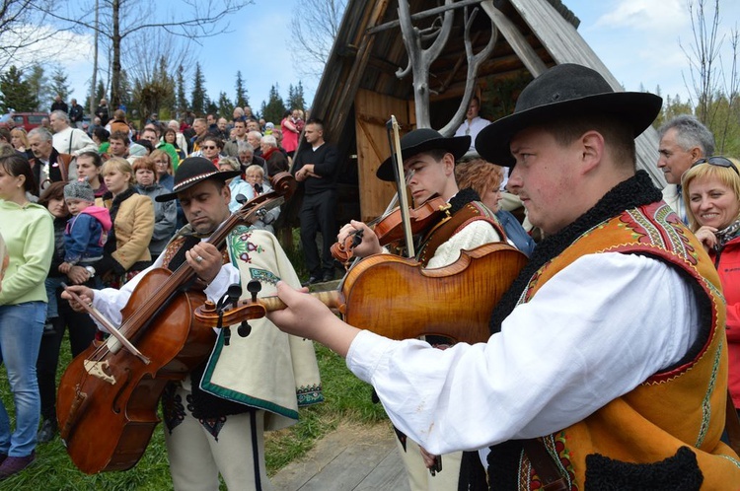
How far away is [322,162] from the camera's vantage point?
25.4 ft

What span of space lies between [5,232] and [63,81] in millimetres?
36733

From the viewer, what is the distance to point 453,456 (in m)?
2.33

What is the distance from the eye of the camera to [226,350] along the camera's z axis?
8.20 feet

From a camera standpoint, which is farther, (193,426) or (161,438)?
(161,438)

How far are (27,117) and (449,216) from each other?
23821mm

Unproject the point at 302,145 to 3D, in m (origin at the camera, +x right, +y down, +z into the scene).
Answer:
(-0.99, -1.47, 8.04)

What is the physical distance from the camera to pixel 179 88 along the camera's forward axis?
2295cm

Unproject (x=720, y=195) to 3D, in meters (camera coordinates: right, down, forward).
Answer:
(1.73, -0.25, 2.71)

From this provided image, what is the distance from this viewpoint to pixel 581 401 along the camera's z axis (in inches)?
43.4

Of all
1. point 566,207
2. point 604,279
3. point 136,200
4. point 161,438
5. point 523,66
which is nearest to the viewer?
point 604,279

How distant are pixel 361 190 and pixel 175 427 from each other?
19.0 ft

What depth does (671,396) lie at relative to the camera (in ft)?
3.75

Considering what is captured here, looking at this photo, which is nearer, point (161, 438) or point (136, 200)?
point (161, 438)

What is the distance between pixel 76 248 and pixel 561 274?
4.46 metres

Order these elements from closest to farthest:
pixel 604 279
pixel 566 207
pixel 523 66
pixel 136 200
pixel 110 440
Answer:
pixel 604 279 < pixel 566 207 < pixel 110 440 < pixel 136 200 < pixel 523 66

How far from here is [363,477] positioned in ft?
12.3

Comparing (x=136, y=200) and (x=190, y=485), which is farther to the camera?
(x=136, y=200)

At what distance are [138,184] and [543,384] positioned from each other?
5862mm

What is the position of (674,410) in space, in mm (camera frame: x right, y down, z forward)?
(642, 349, 1156)

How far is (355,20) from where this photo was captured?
7199 millimetres

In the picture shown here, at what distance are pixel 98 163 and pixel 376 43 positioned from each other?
13.0 feet

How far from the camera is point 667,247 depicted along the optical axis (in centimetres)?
114
